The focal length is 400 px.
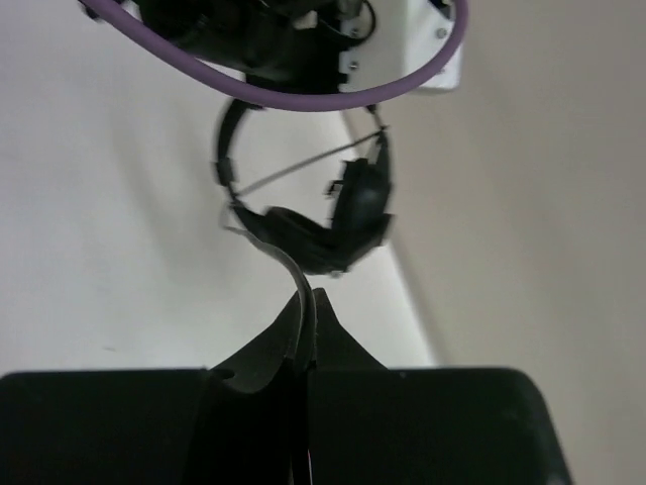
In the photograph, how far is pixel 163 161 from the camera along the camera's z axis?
1.794 feet

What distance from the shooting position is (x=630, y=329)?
0.496 m

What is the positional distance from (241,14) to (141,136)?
39.9 centimetres

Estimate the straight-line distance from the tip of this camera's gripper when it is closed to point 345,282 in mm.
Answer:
528

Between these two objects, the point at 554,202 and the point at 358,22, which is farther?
the point at 554,202

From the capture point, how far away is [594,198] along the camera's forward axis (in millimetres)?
492

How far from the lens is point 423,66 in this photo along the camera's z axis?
0.216 m

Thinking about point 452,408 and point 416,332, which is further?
point 416,332

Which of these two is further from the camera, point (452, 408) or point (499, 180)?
point (499, 180)

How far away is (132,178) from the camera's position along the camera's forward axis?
518 millimetres

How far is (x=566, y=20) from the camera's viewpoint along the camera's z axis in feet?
1.538

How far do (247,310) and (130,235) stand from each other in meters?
0.182

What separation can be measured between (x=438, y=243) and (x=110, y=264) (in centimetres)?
49.5

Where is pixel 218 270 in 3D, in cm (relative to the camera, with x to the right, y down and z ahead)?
(-14.7, 3.5, 55.1)

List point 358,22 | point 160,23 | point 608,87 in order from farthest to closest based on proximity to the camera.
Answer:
point 608,87, point 358,22, point 160,23

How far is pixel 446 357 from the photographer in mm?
724

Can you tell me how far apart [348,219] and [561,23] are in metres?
0.376

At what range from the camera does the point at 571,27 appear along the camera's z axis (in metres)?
0.466

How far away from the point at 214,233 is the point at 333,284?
0.211 m

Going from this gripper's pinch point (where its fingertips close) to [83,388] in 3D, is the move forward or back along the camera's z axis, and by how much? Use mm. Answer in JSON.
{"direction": "back", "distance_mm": 116}

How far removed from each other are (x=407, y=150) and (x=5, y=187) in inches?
21.99

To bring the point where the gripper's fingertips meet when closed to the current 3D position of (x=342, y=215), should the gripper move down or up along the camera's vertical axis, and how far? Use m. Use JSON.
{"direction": "up", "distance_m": 0.046}

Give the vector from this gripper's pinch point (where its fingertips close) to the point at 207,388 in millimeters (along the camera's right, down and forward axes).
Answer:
(-5, -7, -115)

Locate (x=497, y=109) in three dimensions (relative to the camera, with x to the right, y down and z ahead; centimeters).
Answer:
(24.0, -18.9, 55.3)

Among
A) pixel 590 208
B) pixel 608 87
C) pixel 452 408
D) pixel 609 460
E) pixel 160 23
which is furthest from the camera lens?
pixel 609 460

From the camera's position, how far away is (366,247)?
14.41 inches

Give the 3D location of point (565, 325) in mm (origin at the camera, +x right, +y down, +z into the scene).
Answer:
(337, 113, 554)
